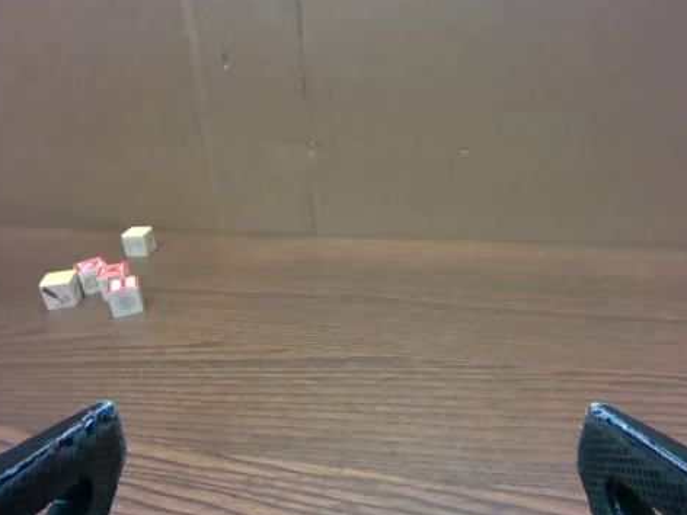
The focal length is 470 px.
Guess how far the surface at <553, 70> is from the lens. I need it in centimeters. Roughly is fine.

51 cm

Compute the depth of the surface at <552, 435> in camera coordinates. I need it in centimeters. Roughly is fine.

32 cm

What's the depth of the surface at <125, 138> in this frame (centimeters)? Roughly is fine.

65 cm

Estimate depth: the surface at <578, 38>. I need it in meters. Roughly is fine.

0.49 m

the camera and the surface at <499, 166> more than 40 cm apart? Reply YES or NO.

YES

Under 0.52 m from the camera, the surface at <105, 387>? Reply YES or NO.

YES

